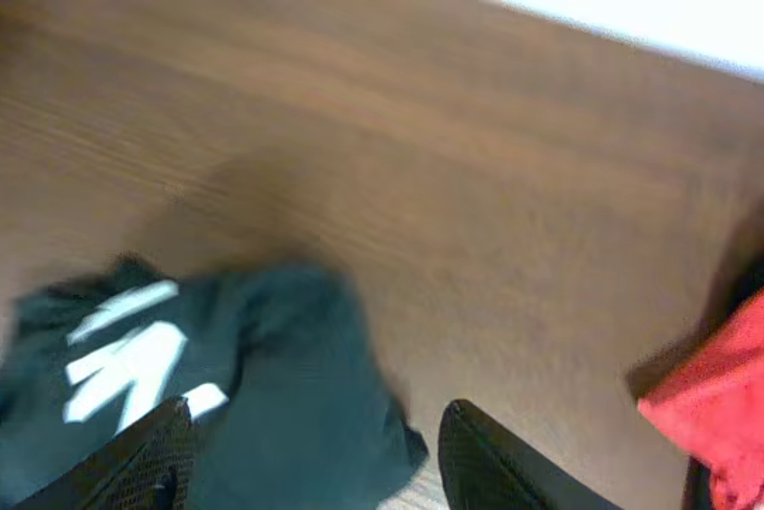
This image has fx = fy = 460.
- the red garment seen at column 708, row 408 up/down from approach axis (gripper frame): 16.9 cm down.
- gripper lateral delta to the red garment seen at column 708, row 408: 28.5 cm right.
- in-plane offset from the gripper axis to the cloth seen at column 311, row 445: 0.3 cm left / 15.0 cm down.
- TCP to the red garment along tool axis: 18.5 cm.
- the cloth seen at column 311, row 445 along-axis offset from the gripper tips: 13.3 cm.
